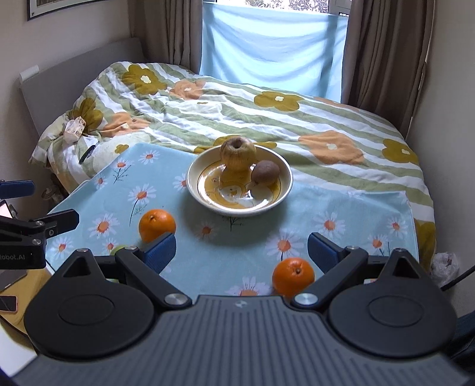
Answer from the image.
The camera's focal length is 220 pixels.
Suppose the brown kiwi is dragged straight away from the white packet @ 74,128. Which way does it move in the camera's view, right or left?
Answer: right
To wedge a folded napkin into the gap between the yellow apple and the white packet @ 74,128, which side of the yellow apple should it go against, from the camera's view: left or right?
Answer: left
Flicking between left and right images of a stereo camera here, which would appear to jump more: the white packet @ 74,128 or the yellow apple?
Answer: the yellow apple
